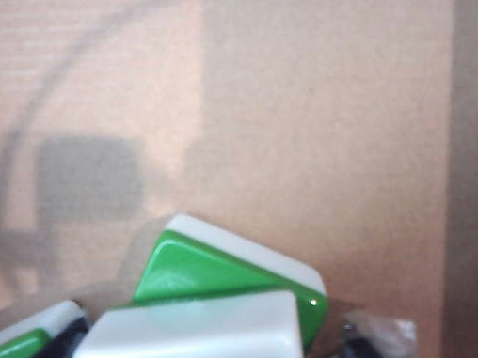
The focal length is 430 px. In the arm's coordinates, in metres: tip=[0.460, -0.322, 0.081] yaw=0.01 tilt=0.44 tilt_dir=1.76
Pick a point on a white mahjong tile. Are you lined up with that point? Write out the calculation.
White mahjong tile: at (191, 343)
Spot straight below the gripper: (211, 335)
Offset right in the picture: about -0.001 m
Offset up in the picture: about 0.006 m
Picture right, in the arm's axes = (cos(yaw), sin(yaw)) = (cos(0.01), sin(0.01)) = (1.000, 0.010)
Picture up, in the arm's axes = (-sin(yaw), cos(yaw)) = (-0.010, 1.000)
Move = offset right * picture right + offset up * picture up = -0.001 * (1.000, 0.010) + 0.006 * (-0.010, 1.000) = (-0.001, 0.006) m
New position = tip + move = (0.460, -0.322) + (-0.001, 0.006) = (0.459, -0.316) m
Distance to move = sqrt((-0.001)^2 + 0.006^2) = 0.006 m
Lined up (within 0.02 m)? 0.006 < 0.02, so yes
